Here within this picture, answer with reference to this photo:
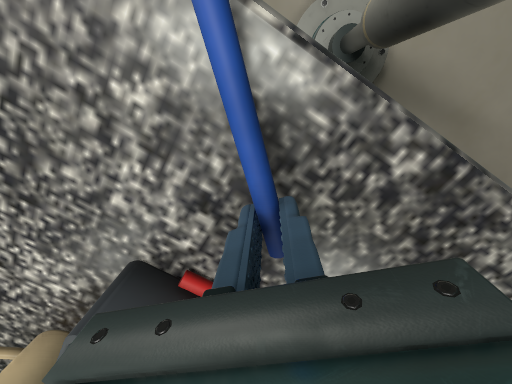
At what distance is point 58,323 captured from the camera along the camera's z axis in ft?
0.837

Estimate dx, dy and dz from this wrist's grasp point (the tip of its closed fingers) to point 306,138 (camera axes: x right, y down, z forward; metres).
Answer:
(0.025, -0.052, 0.002)

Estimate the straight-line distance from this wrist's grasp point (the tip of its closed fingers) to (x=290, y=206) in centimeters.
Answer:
2.5

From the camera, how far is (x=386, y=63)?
2.984ft

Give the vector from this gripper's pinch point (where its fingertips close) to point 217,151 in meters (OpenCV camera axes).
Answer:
(-0.038, -0.044, 0.009)

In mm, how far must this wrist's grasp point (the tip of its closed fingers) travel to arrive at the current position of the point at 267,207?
20

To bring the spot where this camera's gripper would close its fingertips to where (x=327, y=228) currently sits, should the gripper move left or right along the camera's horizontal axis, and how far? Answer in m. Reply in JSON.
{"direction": "right", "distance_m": 0.049}

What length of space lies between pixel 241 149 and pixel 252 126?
0.045 ft

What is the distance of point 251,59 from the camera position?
0.447 feet

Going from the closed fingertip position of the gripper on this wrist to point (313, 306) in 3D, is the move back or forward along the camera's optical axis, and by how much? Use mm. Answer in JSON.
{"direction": "back", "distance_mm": 98}

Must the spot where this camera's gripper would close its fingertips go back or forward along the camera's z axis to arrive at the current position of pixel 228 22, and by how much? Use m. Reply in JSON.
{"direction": "back", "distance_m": 0.055}

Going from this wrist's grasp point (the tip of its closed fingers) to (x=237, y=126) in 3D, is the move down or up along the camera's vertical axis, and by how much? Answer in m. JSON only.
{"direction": "up", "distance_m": 0.048}

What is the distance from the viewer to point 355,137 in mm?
151

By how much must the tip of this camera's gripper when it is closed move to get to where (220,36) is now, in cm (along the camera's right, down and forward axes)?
(-2.6, -8.3, -5.5)

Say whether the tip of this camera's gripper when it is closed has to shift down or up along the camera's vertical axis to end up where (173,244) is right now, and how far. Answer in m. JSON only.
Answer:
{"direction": "down", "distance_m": 0.033}

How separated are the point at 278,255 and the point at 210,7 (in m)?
0.137

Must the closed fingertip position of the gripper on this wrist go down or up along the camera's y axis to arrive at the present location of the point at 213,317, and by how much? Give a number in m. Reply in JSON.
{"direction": "down", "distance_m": 0.019}

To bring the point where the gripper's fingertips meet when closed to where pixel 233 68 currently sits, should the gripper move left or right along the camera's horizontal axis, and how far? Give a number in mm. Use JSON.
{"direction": "left", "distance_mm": 20}

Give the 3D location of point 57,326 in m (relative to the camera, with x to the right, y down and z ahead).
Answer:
(-0.233, 0.158, 0.257)
